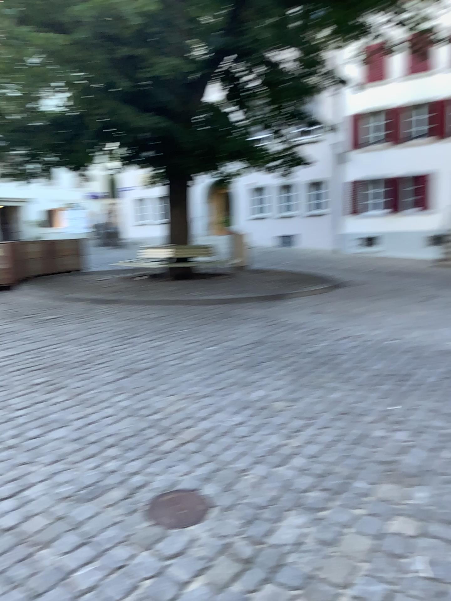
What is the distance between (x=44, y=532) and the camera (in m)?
2.14

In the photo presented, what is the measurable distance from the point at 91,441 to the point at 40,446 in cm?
30

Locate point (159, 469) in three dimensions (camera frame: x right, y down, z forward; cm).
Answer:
(-35, 95, 268)

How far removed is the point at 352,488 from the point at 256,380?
1.75 meters

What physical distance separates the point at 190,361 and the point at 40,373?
1.34 meters

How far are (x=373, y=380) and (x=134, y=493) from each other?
7.73 feet

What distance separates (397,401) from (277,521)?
1.73 metres

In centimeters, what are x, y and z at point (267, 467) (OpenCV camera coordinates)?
(23, 93, 267)

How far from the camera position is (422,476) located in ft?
8.27

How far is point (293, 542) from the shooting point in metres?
2.06

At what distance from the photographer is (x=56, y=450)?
2906 mm

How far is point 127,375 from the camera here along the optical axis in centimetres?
429

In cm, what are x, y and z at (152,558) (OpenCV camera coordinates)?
(-28, 104, 195)

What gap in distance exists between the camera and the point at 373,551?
198 centimetres

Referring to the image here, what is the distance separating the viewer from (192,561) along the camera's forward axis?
1.94m

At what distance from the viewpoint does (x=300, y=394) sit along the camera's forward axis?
3.79 metres

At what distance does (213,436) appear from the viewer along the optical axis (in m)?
3.07
